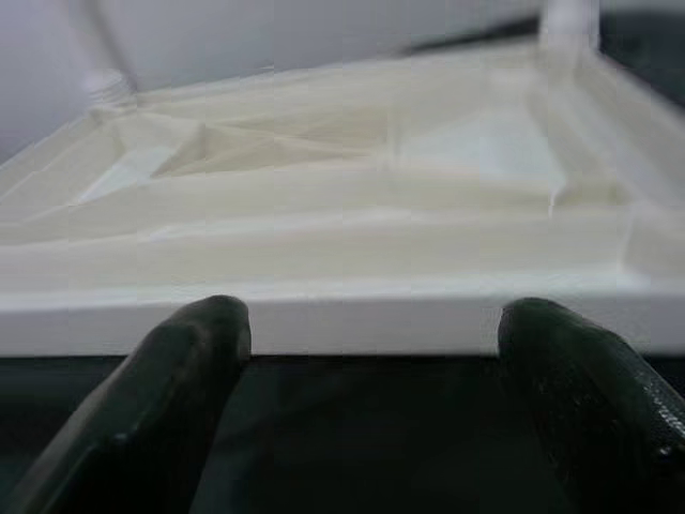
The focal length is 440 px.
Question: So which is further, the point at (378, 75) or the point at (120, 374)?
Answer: the point at (378, 75)

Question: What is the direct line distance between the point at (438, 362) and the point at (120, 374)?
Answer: 154 mm

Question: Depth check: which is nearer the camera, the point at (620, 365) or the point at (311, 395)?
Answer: the point at (620, 365)

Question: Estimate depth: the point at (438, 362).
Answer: 196 mm

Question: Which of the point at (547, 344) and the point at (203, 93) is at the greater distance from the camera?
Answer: the point at (203, 93)

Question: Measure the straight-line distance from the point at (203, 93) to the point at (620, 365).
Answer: 489 mm

